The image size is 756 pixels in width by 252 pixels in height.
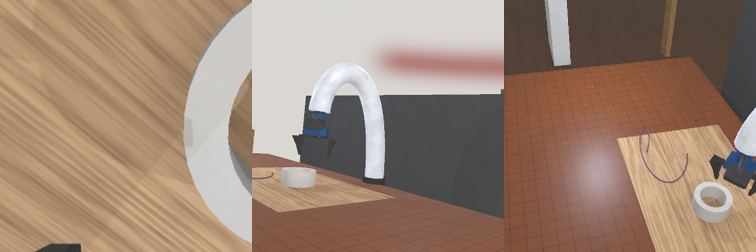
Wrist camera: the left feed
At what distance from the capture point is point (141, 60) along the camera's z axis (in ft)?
0.62

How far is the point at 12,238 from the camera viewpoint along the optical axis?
0.22m

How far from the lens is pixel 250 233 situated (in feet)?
0.48

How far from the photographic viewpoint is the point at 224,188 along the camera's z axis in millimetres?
145

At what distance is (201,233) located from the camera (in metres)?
0.20
